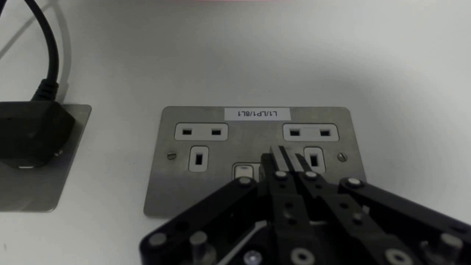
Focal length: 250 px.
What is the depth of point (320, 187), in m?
0.118
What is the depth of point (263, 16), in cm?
25.4
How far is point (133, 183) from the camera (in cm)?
17.4
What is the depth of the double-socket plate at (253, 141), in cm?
18.4
